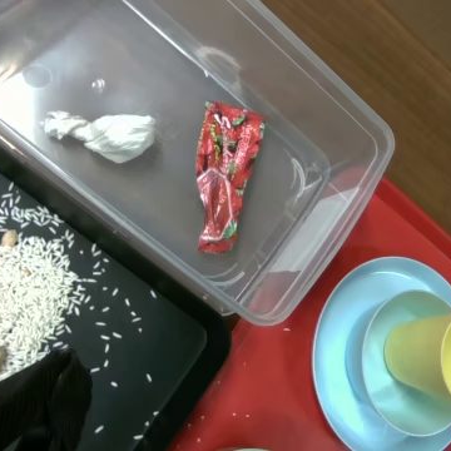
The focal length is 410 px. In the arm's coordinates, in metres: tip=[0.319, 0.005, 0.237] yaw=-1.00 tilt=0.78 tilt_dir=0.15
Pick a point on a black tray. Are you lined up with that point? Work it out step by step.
Black tray: pixel (178, 350)
Going straight down, the gripper lands at: (164, 339)
Error right in the picture ≈ 0.011 m
Error up in the picture ≈ -0.008 m
Picture right, in the arm's axes = (cos(yaw), sin(yaw)) = (cos(-1.00), sin(-1.00)) = (0.540, -0.841)
Picture up, in the arm's axes = (-sin(yaw), cos(yaw)) = (0.841, 0.540)
Move = error right * picture right + error up * picture up = 0.011 * (0.540, -0.841) + (-0.008) * (0.841, 0.540) = (-0.001, -0.014) m
Goal = tip + move = (0.319, 0.005) + (-0.001, -0.014) = (0.318, -0.009) m
Distance to move = sqrt((-0.001)^2 + (-0.014)^2) = 0.014 m
Lined up (within 0.02 m)? 0.014 < 0.02, so yes
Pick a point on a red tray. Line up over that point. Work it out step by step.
Red tray: pixel (259, 412)
Going straight down, the gripper lands at: (164, 339)
Error right in the picture ≈ 0.081 m
Error up in the picture ≈ -0.059 m
Picture right, in the arm's axes = (cos(yaw), sin(yaw)) = (cos(-1.00), sin(-1.00)) = (0.540, -0.841)
Picture up, in the arm's axes = (-sin(yaw), cos(yaw)) = (0.841, 0.540)
Move = error right * picture right + error up * picture up = 0.081 * (0.540, -0.841) + (-0.059) * (0.841, 0.540) = (-0.006, -0.100) m
Goal = tip + move = (0.319, 0.005) + (-0.006, -0.100) = (0.313, -0.095) m
Distance to move = sqrt((-0.006)^2 + (-0.100)^2) = 0.100 m
Lined up already (within 0.02 m)? 0.100 >= 0.02, so no
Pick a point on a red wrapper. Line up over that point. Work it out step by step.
Red wrapper: pixel (231, 135)
Going straight down, the gripper lands at: (164, 339)
Error right in the picture ≈ 0.042 m
Error up in the picture ≈ 0.173 m
Picture right, in the arm's axes = (cos(yaw), sin(yaw)) = (cos(-1.00), sin(-1.00)) = (0.540, -0.841)
Picture up, in the arm's axes = (-sin(yaw), cos(yaw)) = (0.841, 0.540)
Move = error right * picture right + error up * picture up = 0.042 * (0.540, -0.841) + 0.173 * (0.841, 0.540) = (0.168, 0.058) m
Goal = tip + move = (0.319, 0.005) + (0.168, 0.058) = (0.487, 0.063) m
Distance to move = sqrt(0.168^2 + 0.058^2) = 0.178 m
Lined up already (within 0.02 m)? 0.178 >= 0.02, so no
